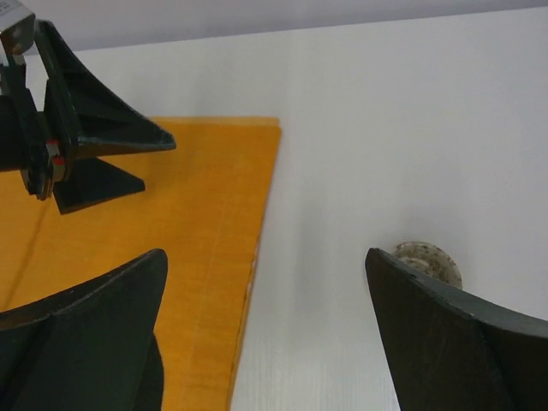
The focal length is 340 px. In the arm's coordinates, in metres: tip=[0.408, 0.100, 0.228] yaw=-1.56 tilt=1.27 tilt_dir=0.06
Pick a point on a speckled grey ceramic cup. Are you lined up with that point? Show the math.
Speckled grey ceramic cup: pixel (425, 257)
Where the gripper would land if lowered straight down: (304, 306)
Error right in the picture: about 0.118 m
Error up in the picture: about 0.040 m
Picture right, in the arm's axes = (cos(yaw), sin(yaw)) = (cos(-1.56), sin(-1.56)) = (0.011, -1.000)
Picture up, in the arm's axes = (-sin(yaw), cos(yaw)) = (1.000, 0.011)
Move = error right * picture right + error up * picture up = 0.118 * (0.011, -1.000) + 0.040 * (1.000, 0.011) = (0.041, -0.118) m
Goal = tip + move = (0.408, 0.100) + (0.041, -0.118) = (0.449, -0.018) m
Distance to move = sqrt(0.041^2 + (-0.118)^2) = 0.125 m
Lined up (within 0.02 m)? 0.125 >= 0.02, so no
